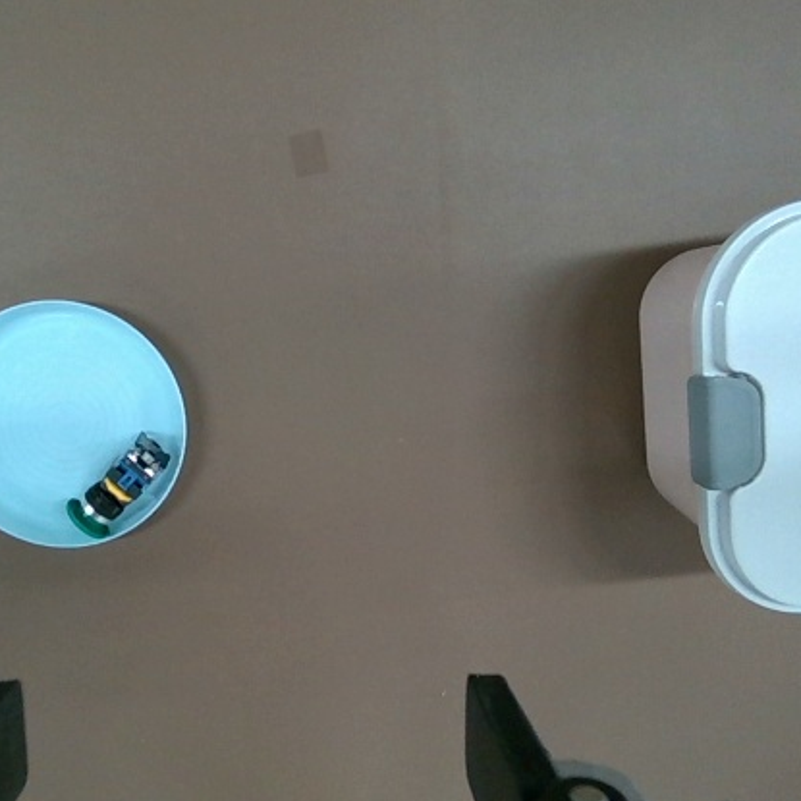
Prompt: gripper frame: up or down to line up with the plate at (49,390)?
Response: up

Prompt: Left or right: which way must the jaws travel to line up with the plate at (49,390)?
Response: left

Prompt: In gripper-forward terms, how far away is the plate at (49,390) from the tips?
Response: 0.400 meters

